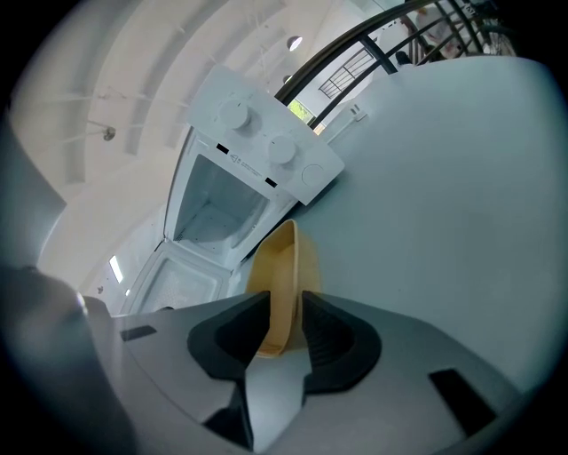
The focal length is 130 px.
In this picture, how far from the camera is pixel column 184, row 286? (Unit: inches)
~11.7in
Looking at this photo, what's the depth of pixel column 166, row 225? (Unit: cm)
~29.0cm
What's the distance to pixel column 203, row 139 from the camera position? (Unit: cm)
~18.2cm
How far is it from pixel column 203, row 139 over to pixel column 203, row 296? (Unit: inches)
~15.0in
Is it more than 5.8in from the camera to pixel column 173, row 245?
yep
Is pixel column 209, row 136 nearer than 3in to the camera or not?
nope
